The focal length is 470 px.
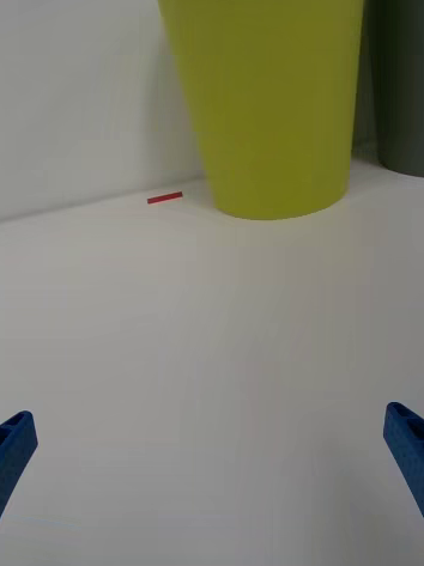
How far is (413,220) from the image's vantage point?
442mm

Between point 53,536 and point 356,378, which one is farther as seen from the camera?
point 356,378

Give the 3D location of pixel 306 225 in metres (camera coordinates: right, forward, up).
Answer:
(0.094, 0.470, 0.057)

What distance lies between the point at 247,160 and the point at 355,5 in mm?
160

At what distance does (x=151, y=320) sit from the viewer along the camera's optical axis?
0.38m

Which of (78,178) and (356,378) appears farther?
(78,178)

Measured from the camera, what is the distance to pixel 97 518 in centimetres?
23.0

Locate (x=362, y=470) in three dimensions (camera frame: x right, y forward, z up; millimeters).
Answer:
(73, 227, -92)

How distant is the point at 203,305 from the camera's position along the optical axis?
37.9cm

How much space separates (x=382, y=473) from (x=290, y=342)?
11.3 centimetres

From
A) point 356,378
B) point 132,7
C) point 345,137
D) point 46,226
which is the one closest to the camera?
point 356,378

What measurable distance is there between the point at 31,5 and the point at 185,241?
0.996 feet

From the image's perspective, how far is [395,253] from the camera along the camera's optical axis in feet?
1.30

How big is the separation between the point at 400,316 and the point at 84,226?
15.13 inches

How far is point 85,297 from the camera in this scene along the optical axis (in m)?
0.42

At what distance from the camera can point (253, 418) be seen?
26.7 centimetres

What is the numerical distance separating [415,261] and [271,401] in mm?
189

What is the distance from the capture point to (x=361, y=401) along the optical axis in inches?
10.37

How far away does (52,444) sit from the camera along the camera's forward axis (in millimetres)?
278

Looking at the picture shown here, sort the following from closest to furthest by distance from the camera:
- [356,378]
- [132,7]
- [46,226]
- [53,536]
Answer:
[53,536], [356,378], [132,7], [46,226]

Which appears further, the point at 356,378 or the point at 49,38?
the point at 49,38

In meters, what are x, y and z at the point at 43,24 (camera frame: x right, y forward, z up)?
(-0.184, 0.515, 0.283)

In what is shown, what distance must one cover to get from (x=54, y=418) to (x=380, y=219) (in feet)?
1.11
